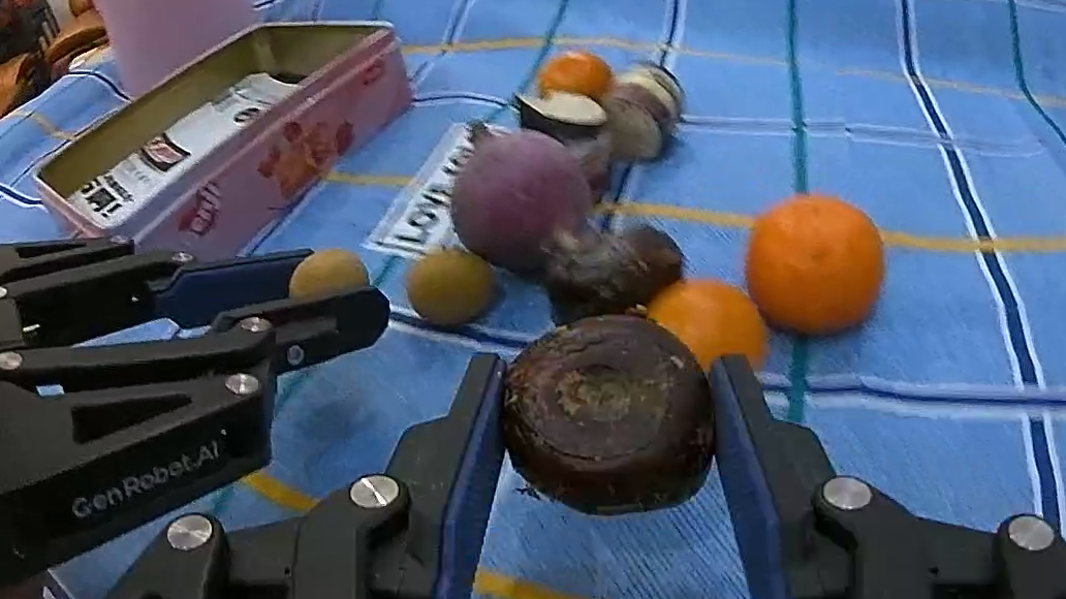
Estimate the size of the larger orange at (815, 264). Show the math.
True size ≈ 4.4 cm
Edges: (815, 195), (815, 334)
Apparent size = 334 - 195 = 139 px
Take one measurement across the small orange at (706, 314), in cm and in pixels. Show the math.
True size ≈ 3.4 cm
Edges: (673, 284), (762, 365)
Apparent size = sqrt((762 - 673)^2 + (365 - 284)^2) = 120 px
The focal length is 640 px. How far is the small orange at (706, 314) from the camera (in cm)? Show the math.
Depth = focal length * true size / apparent size = 640 * 3.4 / 120 = 18.1 cm
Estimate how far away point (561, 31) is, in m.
0.408
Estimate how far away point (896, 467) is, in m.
0.150
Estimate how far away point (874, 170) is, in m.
0.265
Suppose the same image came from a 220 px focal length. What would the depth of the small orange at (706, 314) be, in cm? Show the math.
Depth = focal length * true size / apparent size = 220 * 3.4 / 120 = 6.2 cm
